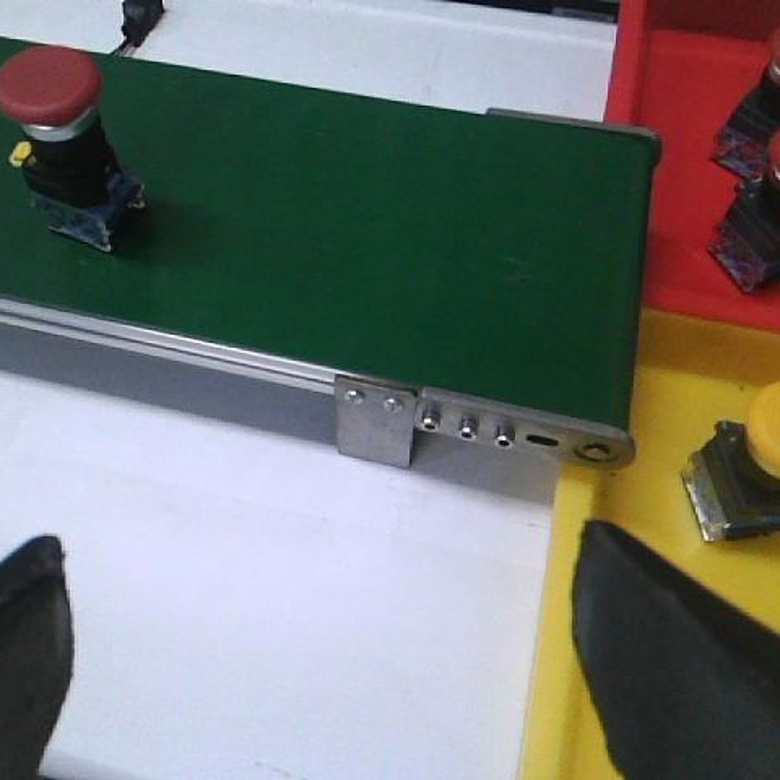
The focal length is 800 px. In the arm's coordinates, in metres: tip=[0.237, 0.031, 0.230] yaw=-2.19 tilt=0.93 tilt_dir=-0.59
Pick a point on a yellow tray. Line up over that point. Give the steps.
Yellow tray: at (699, 374)
Where the gripper would land: (359, 772)
Gap right in the picture ≈ 0.163 m
Gap up in the picture ≈ 0.161 m
Picture right, in the arm's axes = (cos(yaw), sin(yaw)) = (cos(-2.19), sin(-2.19)) = (-0.580, -0.814)
Picture up, in the arm's axes = (-sin(yaw), cos(yaw)) = (0.814, -0.580)
Move = gap right · picture right + gap up · picture up = 0.163 · (-0.580, -0.814) + 0.161 · (0.814, -0.580) = (0.037, -0.226) m
Target = tip + move = (0.237, 0.031) + (0.037, -0.226) = (0.274, -0.195) m
Length of the move = √(0.037² + (-0.226)²) = 0.229 m
Lined up already (within 0.02 m)? 0.229 ≥ 0.02, so no
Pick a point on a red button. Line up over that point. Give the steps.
Red button: at (46, 85)
Where the gripper would land: (359, 772)
Gap right in the picture ≈ -0.103 m
Gap up in the picture ≈ 0.208 m
Picture right, in the arm's axes = (cos(yaw), sin(yaw)) = (cos(-2.19), sin(-2.19)) = (-0.580, -0.814)
Picture up, in the arm's axes = (-sin(yaw), cos(yaw)) = (0.814, -0.580)
Move = gap right · picture right + gap up · picture up = -0.103 · (-0.580, -0.814) + 0.208 · (0.814, -0.580) = (0.229, -0.037) m
Target = tip + move = (0.237, 0.031) + (0.229, -0.037) = (0.466, -0.006) m
Length of the move = √(0.229² + (-0.037)²) = 0.232 m
Lined up already (within 0.02 m)? 0.232 ≥ 0.02, so no
